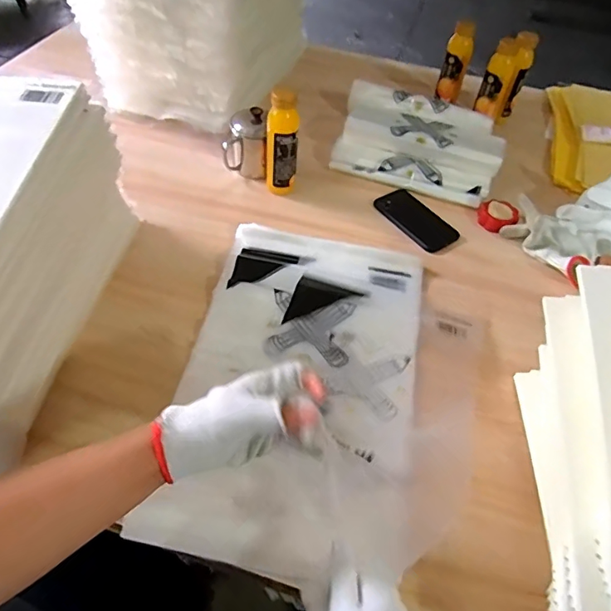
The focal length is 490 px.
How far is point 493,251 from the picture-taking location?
2.584 ft

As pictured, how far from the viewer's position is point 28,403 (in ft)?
1.704

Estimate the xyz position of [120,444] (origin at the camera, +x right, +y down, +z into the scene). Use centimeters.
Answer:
(-13.9, 10.5, 36.5)

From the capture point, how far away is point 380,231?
0.804m

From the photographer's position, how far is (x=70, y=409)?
576 mm

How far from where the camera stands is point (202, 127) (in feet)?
3.049

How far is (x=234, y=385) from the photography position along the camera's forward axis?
0.411 m

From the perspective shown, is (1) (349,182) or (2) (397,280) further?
(1) (349,182)

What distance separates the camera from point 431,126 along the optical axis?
0.883 metres

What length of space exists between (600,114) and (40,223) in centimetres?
109.7

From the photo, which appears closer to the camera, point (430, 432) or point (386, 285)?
point (430, 432)

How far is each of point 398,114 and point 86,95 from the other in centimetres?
56.9

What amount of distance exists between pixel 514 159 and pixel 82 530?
0.926m

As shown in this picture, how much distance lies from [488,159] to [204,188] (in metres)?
0.495

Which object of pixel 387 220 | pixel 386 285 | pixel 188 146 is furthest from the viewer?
pixel 188 146

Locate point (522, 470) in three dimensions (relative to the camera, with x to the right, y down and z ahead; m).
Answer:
(0.251, 0.190, 0.561)

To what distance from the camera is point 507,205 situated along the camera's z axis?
823 millimetres

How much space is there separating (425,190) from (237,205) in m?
0.333

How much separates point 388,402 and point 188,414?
0.273m

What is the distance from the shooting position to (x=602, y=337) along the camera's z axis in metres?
0.429

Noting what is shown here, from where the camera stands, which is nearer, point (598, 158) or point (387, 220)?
point (387, 220)

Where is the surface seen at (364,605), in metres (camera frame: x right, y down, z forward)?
(0.048, 0.245, 0.397)

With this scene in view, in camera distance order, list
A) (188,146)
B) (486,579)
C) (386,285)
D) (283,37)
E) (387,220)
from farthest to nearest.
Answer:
(283,37) > (188,146) > (387,220) > (386,285) > (486,579)
